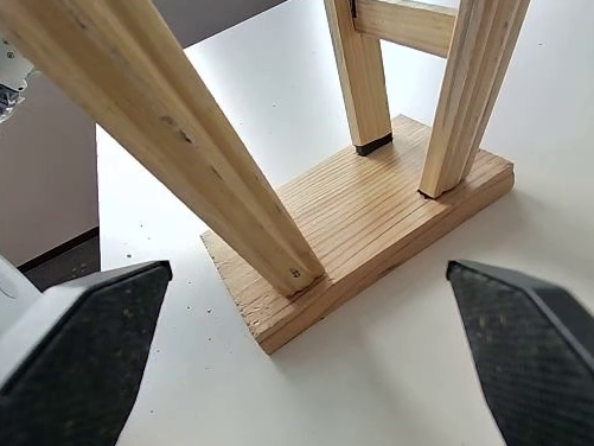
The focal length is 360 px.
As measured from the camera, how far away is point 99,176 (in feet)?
1.800

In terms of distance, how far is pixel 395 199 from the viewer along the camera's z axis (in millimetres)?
280

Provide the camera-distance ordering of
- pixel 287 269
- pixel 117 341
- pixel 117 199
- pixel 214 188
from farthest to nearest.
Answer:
pixel 117 199
pixel 287 269
pixel 214 188
pixel 117 341

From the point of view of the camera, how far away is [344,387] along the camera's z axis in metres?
0.215

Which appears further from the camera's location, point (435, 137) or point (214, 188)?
point (435, 137)

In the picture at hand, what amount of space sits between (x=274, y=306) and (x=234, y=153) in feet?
0.375

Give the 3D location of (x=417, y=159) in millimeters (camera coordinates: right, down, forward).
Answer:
(104, -54, 306)

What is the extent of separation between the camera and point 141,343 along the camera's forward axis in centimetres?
8.6

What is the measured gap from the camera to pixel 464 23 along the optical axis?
18.0 centimetres

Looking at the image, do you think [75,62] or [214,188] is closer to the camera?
[75,62]

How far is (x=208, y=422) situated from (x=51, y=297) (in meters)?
0.196

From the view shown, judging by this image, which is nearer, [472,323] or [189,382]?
[472,323]

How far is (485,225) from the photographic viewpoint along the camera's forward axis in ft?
0.855

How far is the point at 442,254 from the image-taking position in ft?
0.840

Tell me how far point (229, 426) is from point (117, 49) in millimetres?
209

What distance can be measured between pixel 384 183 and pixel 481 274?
22.4 cm

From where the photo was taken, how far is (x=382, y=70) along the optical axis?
30.1 centimetres

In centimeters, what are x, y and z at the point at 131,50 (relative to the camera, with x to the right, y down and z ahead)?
(-5.7, -5.9, 13.4)

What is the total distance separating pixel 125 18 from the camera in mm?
130

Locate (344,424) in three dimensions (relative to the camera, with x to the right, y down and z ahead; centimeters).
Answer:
(2.7, 11.7, 20.0)

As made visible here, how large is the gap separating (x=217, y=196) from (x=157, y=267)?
0.283 ft

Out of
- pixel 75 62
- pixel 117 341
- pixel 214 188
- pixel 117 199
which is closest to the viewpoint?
pixel 117 341

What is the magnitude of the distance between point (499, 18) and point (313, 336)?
0.688 ft
